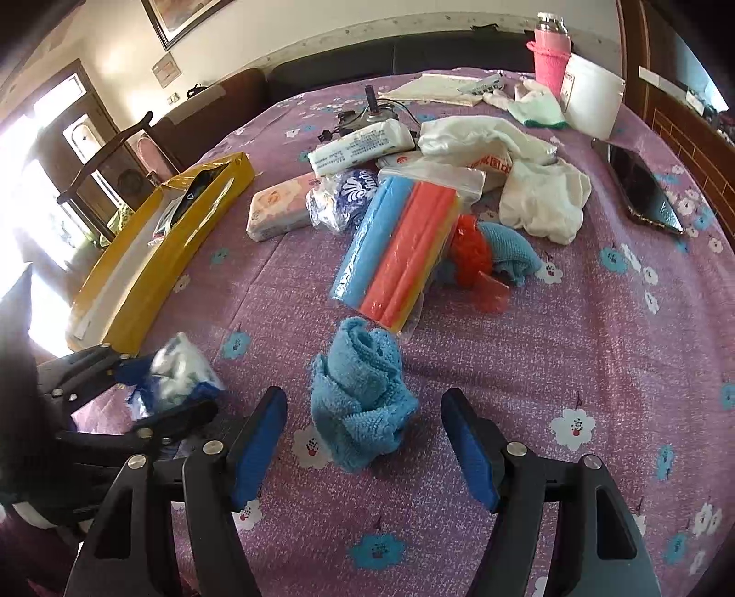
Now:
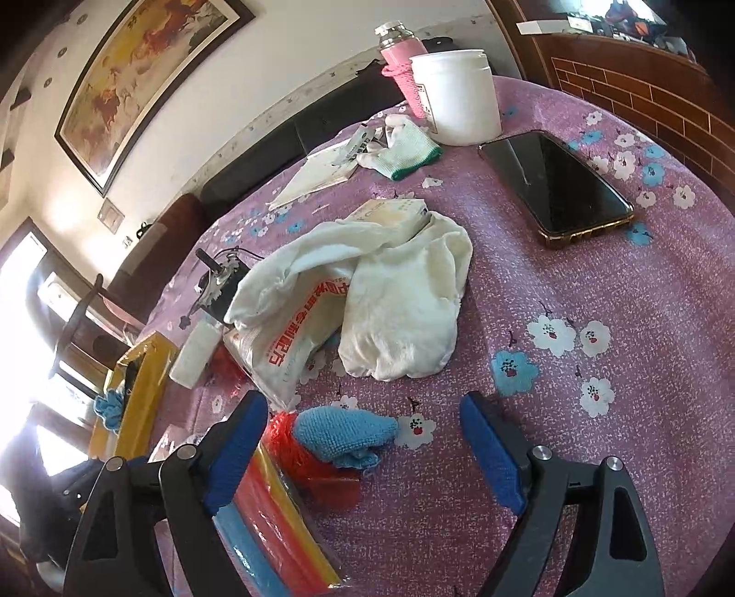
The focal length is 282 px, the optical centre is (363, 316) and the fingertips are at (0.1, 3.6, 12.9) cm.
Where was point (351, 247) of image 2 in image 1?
[517, 146]
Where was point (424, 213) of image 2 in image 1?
[555, 156]
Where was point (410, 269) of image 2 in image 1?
[558, 179]
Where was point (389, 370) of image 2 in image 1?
[542, 226]
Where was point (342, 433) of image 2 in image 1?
[518, 244]
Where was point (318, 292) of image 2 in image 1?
[481, 161]
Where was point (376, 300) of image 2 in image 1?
[537, 183]
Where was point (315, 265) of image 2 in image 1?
[502, 140]
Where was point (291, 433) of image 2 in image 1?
[478, 229]
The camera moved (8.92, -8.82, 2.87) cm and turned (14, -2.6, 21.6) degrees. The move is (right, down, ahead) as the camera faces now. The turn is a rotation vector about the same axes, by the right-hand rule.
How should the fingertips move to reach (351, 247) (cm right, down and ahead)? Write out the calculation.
Match in image 1: (517, 146)
Lens distortion: too large to triangulate
Estimated depth ~ 17.4 cm
Right of the camera = (x - centre x) * depth / focal length = (351 - 363) * 17.4 / 282 = -0.7 cm
Down from the camera = (y - centre y) * depth / focal length = (247 - 316) * 17.4 / 282 = -4.3 cm
Offset = (right, down, depth) - fingertips = (-0.7, -4.3, 17.4) - (0.1, 3.6, 12.9) = (-0.8, -7.9, 4.5) cm
Between the fingers? no
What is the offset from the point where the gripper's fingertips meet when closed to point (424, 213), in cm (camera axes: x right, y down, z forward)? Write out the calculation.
Match in image 1: (555, 156)
Lens distortion: too large to triangulate
Estimated depth ~ 20.0 cm
Right of the camera ~ 4.6 cm
Down from the camera ~ -7.8 cm
Offset = (right, down, depth) - fingertips = (4.6, -7.8, 20.0) - (0.1, 3.6, 12.9) = (4.5, -11.4, 7.1) cm
Between the fingers? no
